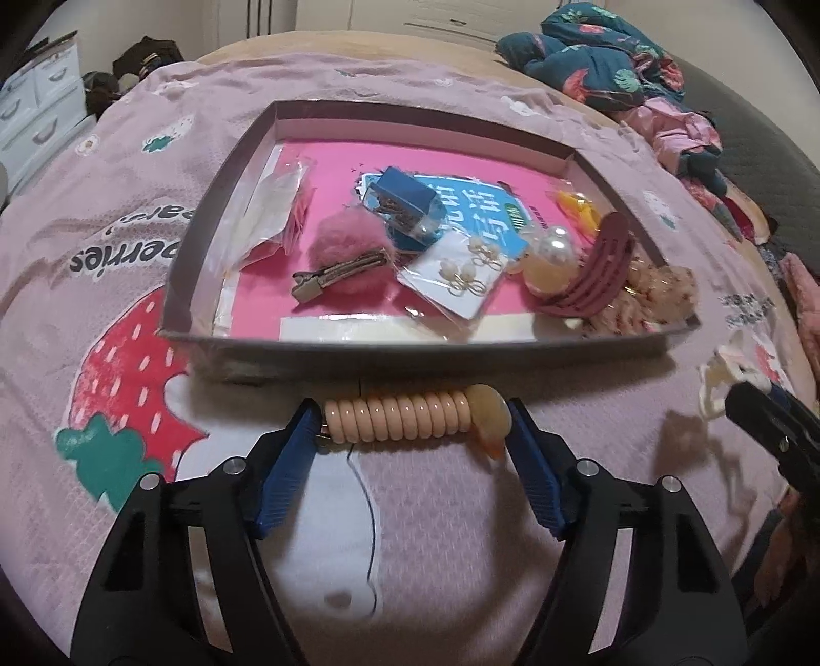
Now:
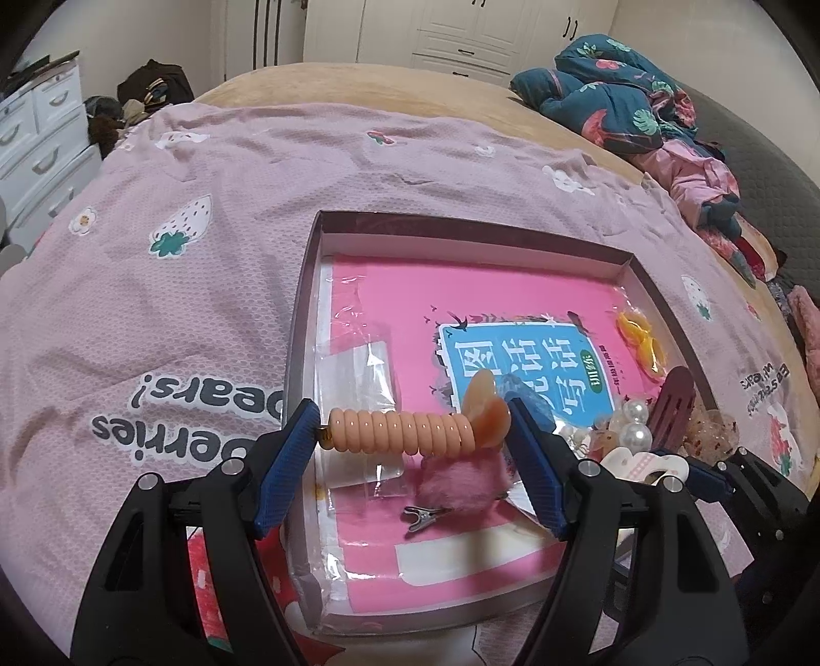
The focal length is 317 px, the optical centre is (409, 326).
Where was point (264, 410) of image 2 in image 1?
hidden
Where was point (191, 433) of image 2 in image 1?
[144, 245]
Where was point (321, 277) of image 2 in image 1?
[273, 150]
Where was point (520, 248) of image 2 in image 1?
[450, 130]
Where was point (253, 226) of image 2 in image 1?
[225, 124]
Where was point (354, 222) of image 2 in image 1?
[302, 108]
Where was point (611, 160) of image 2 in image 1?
[586, 109]
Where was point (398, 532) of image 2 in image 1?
[288, 307]
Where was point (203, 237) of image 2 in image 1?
[185, 136]
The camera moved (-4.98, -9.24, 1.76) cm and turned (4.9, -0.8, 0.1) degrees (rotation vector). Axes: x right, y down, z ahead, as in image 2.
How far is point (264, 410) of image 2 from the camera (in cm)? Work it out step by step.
In image 1: hidden, so can't triangulate
Depth ~ 14.3 cm
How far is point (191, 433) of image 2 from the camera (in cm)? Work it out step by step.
In image 1: (144, 245)
Lens distortion: too large to triangulate
Depth ~ 12.6 cm
